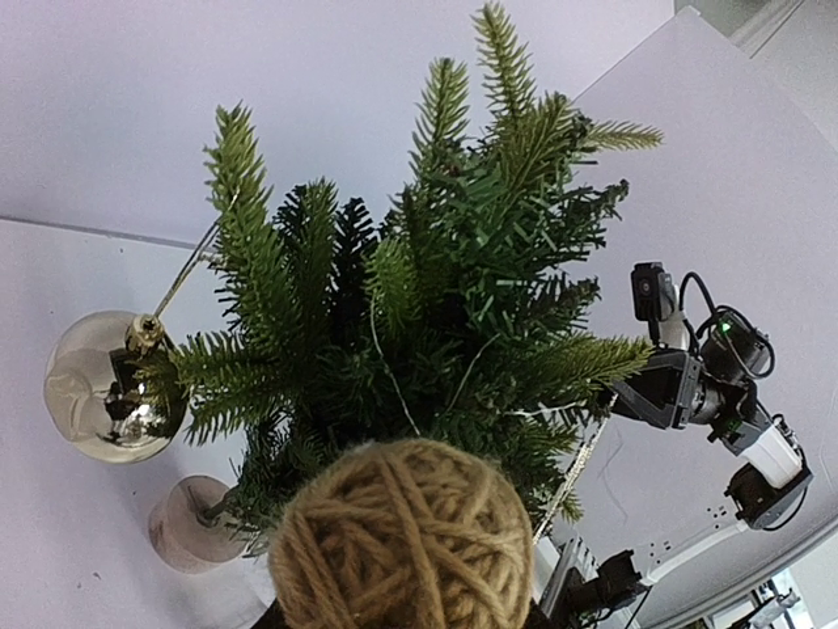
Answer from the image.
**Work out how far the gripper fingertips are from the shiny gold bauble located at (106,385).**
I'd put it at 10.7 centimeters.

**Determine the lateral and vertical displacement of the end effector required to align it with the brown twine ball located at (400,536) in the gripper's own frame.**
You'd go 0.1 centimeters to the left and 3.5 centimeters up.

